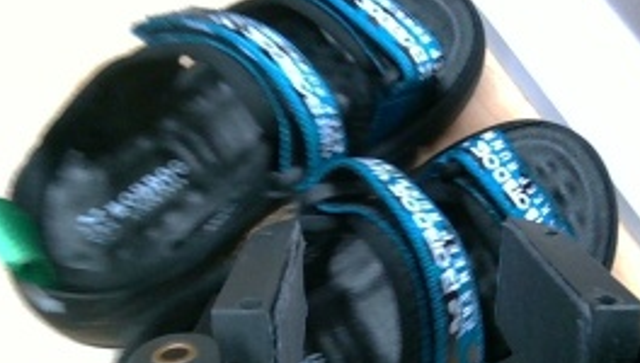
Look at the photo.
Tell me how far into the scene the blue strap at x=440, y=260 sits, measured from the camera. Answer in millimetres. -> The depth is 126 mm.
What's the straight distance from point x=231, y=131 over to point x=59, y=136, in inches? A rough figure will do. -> Approximately 2 in.
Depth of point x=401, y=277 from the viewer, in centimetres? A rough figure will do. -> The depth is 13 cm.
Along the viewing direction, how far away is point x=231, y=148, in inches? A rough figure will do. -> It's about 6 in away.
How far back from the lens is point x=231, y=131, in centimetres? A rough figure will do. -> Looks like 14 cm.
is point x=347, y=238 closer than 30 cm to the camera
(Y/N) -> Y.
